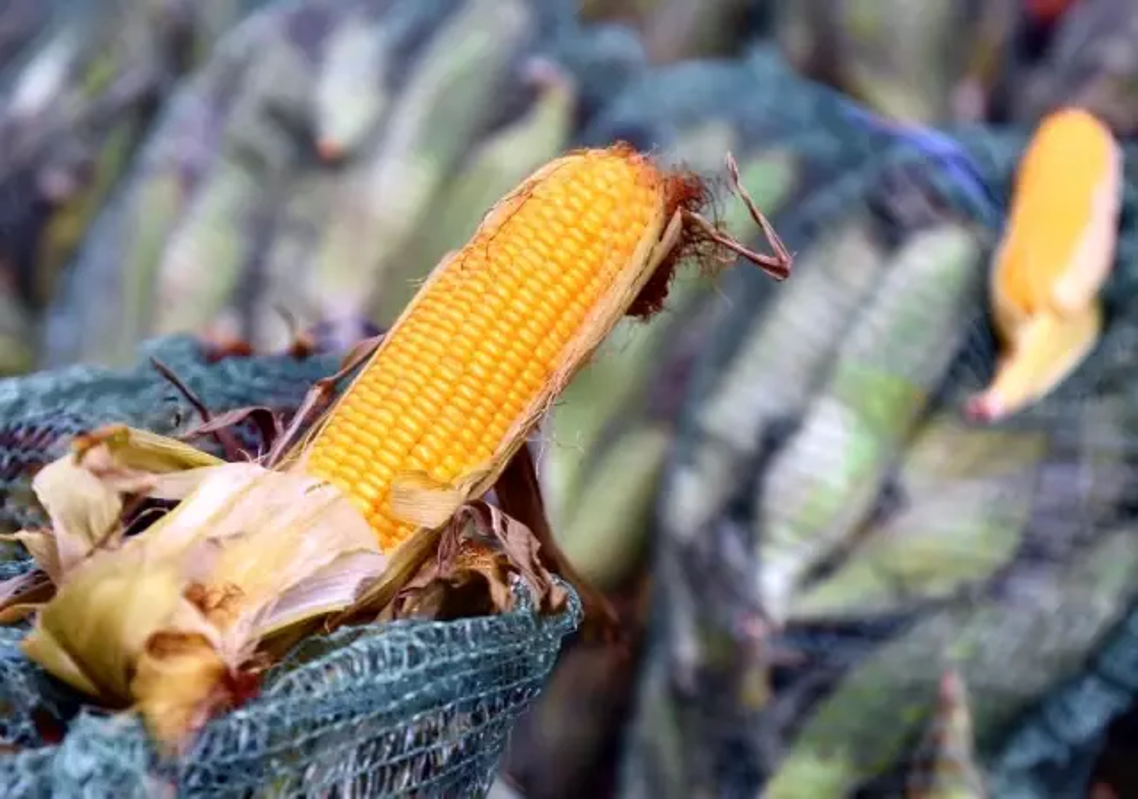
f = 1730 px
Q: distance between the corn cob located at column 503, row 330 and the dried leaf located at column 538, row 527? In cm, please. Don't use digits.

seven centimetres

Does a 10 centimetres opening suffice to grasp the corn cob located at column 503, row 330 across its width? Yes or no?

yes

